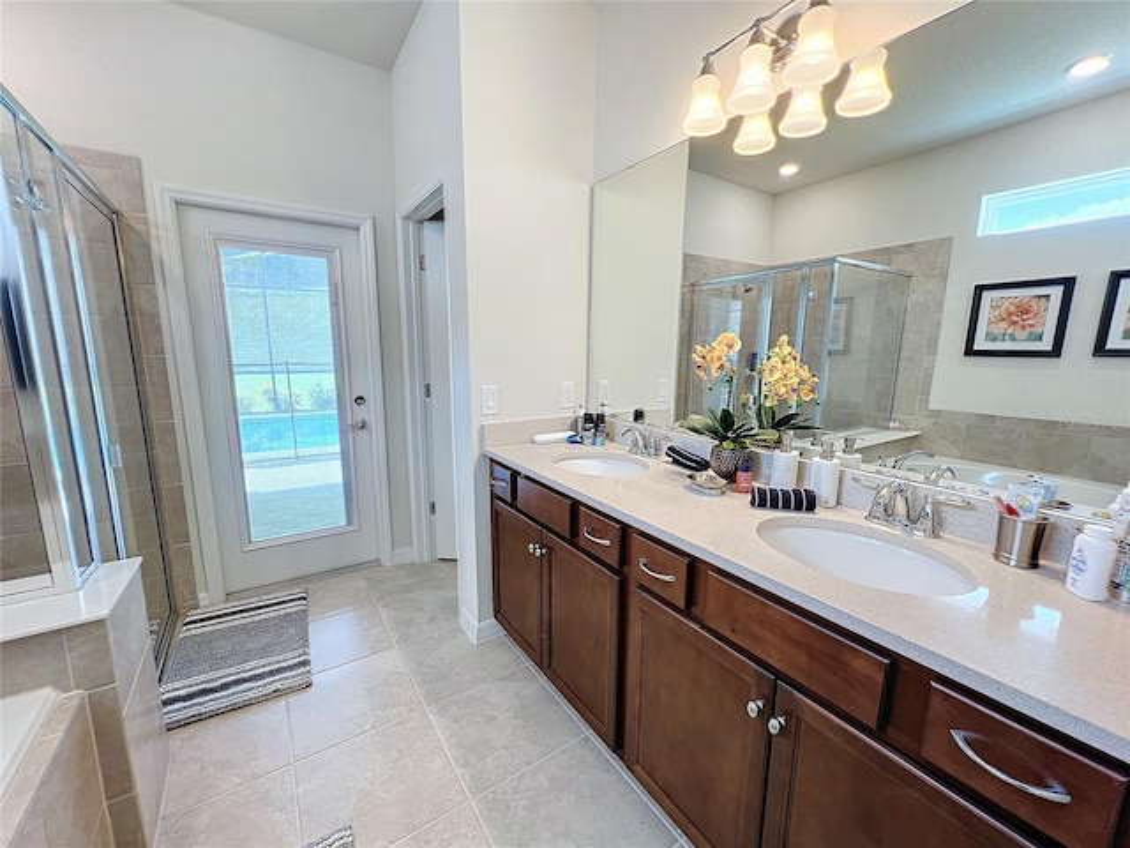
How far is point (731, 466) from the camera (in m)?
1.526
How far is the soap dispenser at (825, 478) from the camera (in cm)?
133.9
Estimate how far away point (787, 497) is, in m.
1.311
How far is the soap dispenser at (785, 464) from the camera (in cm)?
144.3
